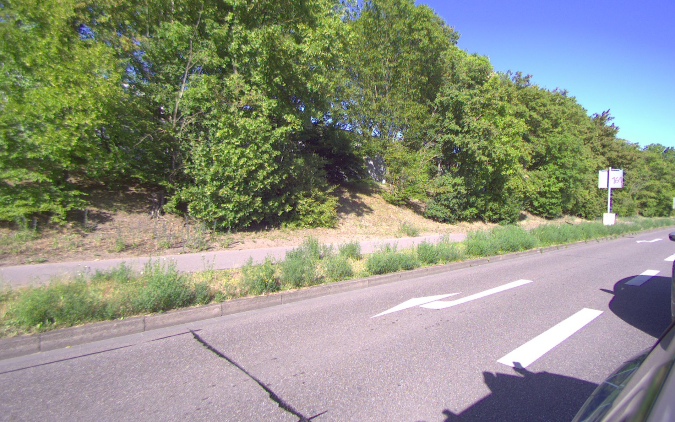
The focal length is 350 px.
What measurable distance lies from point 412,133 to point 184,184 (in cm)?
1520

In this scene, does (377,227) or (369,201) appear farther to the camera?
(369,201)

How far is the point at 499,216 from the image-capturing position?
21.3m

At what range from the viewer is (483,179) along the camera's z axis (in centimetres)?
1833

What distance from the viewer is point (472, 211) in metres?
19.6

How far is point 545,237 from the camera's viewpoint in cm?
1409

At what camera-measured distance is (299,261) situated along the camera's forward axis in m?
7.76

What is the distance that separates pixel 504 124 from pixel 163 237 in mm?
16581

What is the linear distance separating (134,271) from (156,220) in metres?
4.27

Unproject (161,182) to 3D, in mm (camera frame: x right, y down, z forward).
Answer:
(-4808, -748, 9516)

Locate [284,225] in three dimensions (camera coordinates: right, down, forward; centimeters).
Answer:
(-180, 48, 1192)

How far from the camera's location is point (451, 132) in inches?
674

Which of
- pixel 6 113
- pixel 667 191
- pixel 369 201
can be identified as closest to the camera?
pixel 6 113

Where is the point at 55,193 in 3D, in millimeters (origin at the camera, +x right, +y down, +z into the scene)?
(-6840, -399, 8444)

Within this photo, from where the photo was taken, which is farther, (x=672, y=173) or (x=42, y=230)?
(x=672, y=173)

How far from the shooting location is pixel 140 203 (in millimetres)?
10473

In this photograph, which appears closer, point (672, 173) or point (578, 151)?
point (578, 151)

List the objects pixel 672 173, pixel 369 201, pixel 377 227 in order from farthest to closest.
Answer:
pixel 672 173
pixel 369 201
pixel 377 227

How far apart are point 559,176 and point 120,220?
30.0m

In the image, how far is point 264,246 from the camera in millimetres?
10138

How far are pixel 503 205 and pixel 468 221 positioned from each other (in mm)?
3226

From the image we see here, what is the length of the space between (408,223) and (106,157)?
11747mm

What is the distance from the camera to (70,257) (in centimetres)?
729
